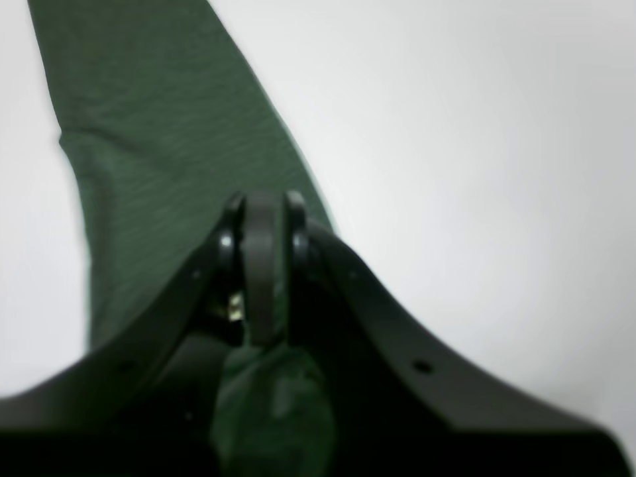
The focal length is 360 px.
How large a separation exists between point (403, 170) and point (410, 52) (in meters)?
0.086

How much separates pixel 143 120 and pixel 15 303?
0.137 metres

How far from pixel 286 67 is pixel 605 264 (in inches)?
9.17

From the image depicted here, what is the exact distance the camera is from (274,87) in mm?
242

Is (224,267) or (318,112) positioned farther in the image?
(318,112)

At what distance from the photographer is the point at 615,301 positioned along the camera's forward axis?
0.222m

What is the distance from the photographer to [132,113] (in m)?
0.234

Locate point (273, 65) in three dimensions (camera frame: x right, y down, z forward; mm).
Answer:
(-31, -117, 246)

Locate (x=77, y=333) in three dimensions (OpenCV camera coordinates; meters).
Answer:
(-0.141, 0.056, 0.203)

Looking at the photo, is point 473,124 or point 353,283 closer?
point 353,283

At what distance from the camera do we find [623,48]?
259mm

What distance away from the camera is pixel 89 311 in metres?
0.204

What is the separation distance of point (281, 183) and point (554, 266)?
0.561ft

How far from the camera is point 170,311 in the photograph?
72 millimetres

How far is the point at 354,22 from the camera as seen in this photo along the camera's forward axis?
0.255 metres

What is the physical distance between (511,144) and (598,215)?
0.220 feet

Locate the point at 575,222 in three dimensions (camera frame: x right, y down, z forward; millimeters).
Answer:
(156, -10, 231)

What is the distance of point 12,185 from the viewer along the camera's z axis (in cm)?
21.9

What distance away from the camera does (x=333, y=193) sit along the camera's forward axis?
0.227 metres

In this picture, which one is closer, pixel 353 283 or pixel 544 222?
pixel 353 283

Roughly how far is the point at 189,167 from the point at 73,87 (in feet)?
0.335
